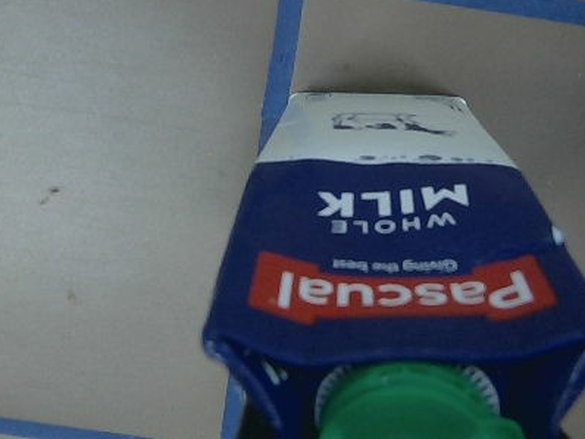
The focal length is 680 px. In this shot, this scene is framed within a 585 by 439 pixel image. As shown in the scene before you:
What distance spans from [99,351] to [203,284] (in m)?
0.063

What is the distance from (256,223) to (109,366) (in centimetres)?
20.5

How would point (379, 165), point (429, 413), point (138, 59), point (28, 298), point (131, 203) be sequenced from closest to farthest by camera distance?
point (429, 413), point (379, 165), point (138, 59), point (131, 203), point (28, 298)

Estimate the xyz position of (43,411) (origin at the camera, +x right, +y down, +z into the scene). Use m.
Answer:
(-0.122, 0.094, 0.351)

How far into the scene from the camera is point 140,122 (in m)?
0.293

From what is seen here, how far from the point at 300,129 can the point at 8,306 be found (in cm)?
18.8

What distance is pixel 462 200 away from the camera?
166 millimetres

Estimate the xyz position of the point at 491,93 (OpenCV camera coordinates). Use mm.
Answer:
(83, -52, 277)

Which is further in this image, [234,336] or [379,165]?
[379,165]

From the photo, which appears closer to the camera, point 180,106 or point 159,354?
point 180,106

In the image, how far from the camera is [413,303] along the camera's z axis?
0.435 feet

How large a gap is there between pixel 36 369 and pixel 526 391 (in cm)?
27.5

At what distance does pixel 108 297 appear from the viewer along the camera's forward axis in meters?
0.325

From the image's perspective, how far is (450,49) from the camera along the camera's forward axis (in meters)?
0.271

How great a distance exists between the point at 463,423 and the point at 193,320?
226 mm

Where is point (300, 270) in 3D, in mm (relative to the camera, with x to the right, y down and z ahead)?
(2, 11, 144)

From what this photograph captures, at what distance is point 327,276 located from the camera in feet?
0.464

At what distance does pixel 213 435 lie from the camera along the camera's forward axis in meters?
0.349

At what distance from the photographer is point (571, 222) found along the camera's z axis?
0.968ft

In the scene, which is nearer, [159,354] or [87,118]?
[87,118]

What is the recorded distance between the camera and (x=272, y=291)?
13.7 cm

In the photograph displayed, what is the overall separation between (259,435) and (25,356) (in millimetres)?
242

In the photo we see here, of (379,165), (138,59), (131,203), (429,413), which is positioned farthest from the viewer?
(131,203)
